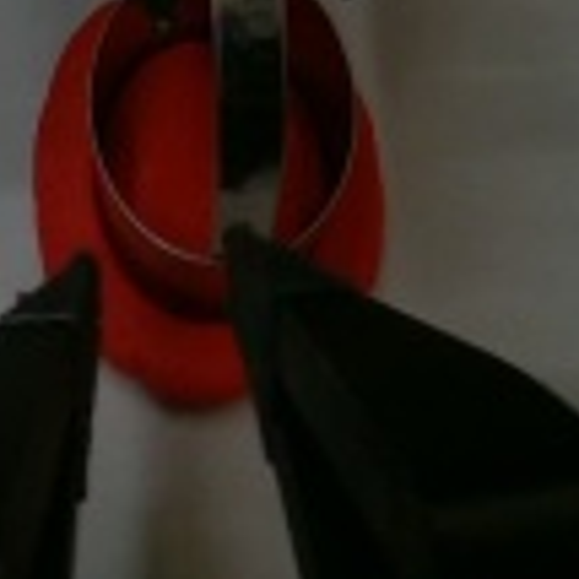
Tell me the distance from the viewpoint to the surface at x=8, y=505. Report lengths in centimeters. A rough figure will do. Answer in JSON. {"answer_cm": 8}
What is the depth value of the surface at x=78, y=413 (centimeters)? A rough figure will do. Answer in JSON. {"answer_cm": 12}
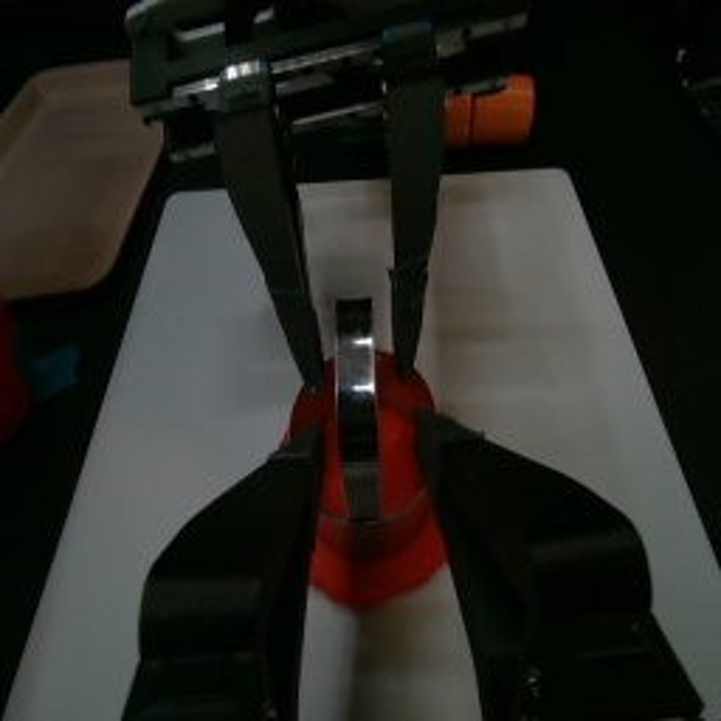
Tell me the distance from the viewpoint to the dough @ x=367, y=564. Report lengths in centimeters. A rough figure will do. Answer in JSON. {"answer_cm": 16}
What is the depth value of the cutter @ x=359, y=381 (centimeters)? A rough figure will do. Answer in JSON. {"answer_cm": 12}
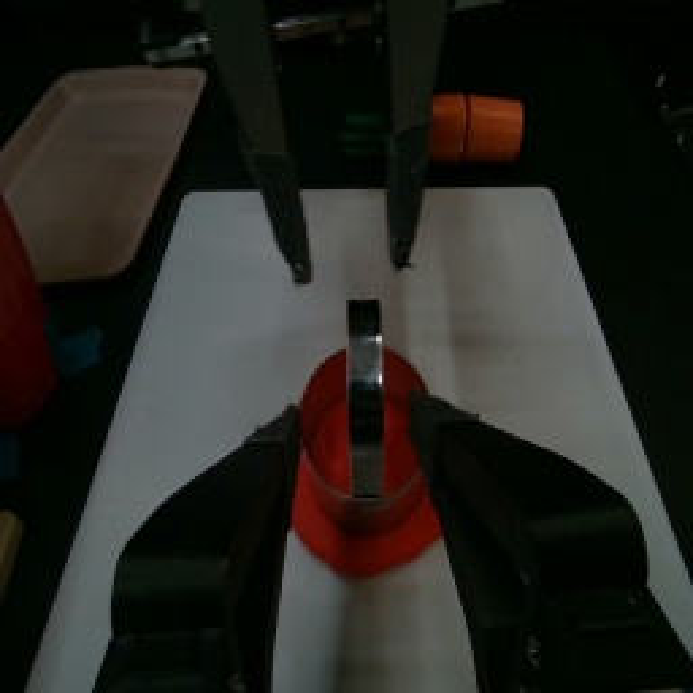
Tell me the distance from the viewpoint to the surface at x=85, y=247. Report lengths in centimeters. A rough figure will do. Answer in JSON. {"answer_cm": 28}
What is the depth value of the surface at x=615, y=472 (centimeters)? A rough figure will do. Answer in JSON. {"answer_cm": 19}
